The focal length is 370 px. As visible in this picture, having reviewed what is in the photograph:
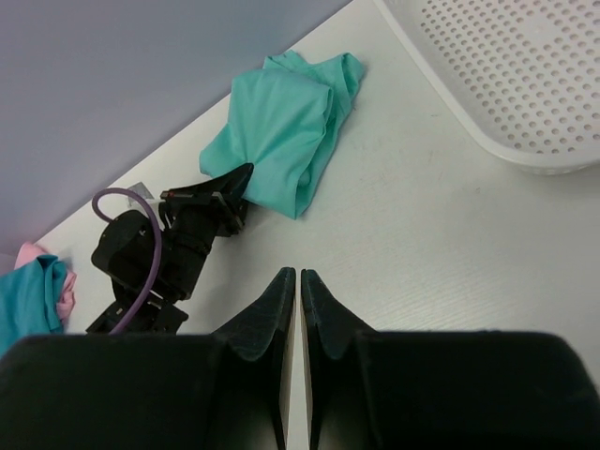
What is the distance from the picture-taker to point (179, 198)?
47.0 cm

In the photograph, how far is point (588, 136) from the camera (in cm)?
32.2

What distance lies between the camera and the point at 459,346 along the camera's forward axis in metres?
0.032

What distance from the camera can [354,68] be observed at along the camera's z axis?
0.477 m

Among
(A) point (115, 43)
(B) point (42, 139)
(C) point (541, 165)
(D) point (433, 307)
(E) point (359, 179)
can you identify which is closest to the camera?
(C) point (541, 165)

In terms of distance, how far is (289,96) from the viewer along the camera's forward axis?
475 mm

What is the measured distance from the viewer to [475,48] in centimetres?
40.1

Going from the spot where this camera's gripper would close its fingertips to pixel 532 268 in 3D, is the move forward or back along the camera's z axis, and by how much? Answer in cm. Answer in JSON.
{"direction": "forward", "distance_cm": 18.1}

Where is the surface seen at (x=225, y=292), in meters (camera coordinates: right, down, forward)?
(-0.102, 0.097, 0.517)

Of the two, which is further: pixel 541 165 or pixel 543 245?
pixel 543 245

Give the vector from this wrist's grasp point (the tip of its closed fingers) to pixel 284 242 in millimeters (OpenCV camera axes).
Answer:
(-15, 6, 336)

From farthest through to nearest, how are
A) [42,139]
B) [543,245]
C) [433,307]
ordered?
[42,139], [433,307], [543,245]

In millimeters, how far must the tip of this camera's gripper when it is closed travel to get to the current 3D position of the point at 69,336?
117

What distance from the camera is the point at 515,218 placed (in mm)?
347

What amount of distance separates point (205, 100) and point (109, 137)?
0.188 meters

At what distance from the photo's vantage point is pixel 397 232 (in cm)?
40.6

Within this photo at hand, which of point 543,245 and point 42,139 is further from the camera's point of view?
point 42,139

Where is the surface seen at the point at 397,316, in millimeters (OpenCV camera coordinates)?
(103, 96, 384)

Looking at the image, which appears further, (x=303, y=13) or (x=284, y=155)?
(x=303, y=13)

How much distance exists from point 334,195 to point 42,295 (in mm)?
606

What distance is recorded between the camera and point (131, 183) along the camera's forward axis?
2.350 ft

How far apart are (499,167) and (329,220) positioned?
0.193 m

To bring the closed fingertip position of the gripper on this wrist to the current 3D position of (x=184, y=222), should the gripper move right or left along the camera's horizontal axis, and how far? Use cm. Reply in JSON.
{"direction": "left", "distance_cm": 13.7}

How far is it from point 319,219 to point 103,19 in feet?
1.242

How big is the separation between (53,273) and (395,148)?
2.256 feet

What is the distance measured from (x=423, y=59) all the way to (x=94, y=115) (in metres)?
0.521

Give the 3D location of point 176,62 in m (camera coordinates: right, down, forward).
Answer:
(-0.184, -0.244, 0.555)
